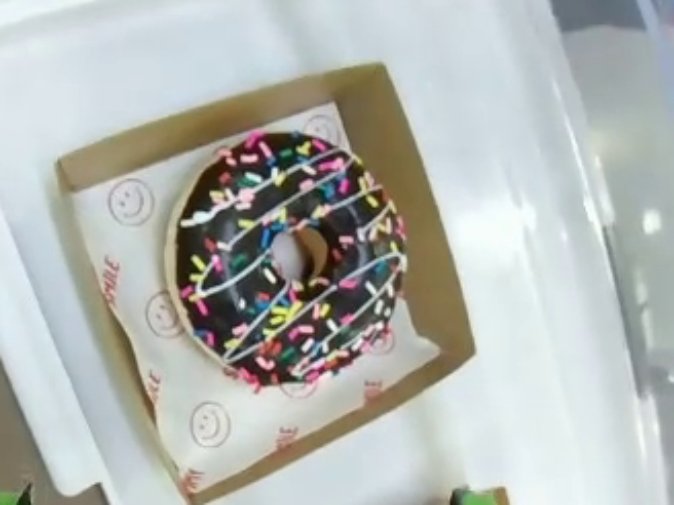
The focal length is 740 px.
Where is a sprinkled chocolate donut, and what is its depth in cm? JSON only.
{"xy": [278, 329], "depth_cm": 25.9}
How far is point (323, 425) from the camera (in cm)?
28.5
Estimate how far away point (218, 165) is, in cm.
26.0
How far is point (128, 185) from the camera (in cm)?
27.4
